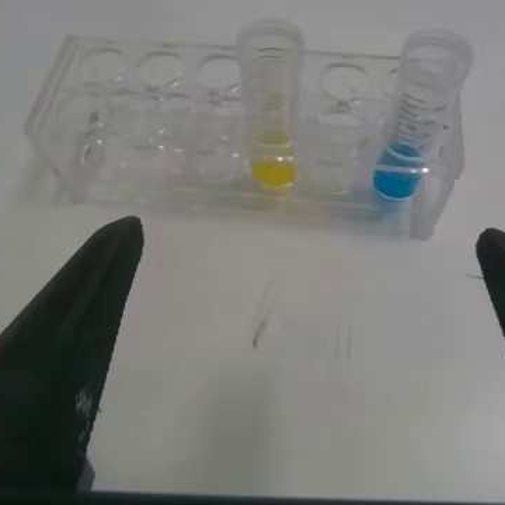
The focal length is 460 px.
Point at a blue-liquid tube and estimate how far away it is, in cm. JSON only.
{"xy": [438, 55], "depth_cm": 20.0}
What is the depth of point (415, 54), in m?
0.201
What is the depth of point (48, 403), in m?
0.074
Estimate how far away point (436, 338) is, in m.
0.266
